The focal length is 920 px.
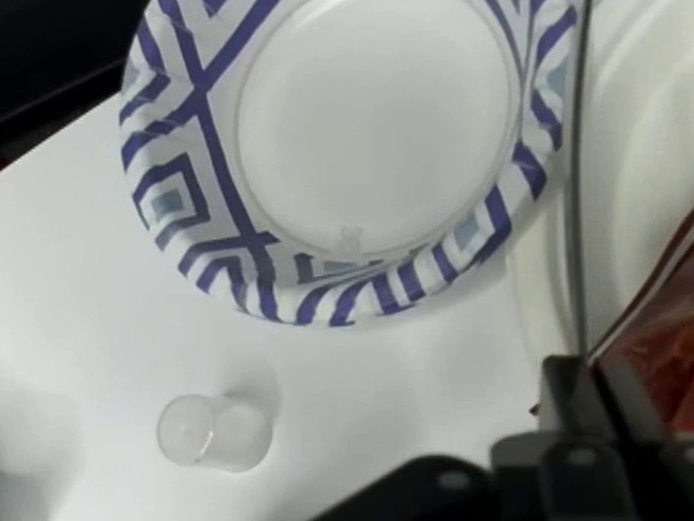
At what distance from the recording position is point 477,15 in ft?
1.004

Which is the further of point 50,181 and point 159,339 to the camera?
point 50,181

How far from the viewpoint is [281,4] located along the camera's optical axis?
0.330 m

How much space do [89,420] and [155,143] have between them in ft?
0.343

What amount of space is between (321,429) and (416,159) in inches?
3.73

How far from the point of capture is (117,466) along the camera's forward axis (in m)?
0.328

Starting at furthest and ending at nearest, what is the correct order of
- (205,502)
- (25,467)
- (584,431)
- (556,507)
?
(25,467) > (205,502) > (584,431) > (556,507)

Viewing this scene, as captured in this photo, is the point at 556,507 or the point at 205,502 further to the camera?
the point at 205,502

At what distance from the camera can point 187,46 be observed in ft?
1.053

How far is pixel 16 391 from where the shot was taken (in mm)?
351

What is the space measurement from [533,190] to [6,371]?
8.49 inches

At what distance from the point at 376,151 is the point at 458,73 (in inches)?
1.48

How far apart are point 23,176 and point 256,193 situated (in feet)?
0.349

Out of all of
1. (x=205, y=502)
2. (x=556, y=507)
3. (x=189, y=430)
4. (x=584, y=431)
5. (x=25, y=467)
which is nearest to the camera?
(x=556, y=507)

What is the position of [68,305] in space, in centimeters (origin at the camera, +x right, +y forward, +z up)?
(-10.3, 35.1, -1.7)

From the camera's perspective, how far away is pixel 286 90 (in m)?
0.329

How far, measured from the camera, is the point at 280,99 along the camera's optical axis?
1.081 feet

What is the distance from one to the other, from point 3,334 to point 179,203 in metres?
0.107

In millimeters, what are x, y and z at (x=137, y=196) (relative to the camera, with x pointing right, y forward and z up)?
(-66, 302, 20)

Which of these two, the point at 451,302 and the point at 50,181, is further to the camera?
the point at 50,181

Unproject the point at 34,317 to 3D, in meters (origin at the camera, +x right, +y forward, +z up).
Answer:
(-0.117, 0.356, -0.022)

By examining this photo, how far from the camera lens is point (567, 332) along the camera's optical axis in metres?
0.259

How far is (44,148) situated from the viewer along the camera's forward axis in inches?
14.63
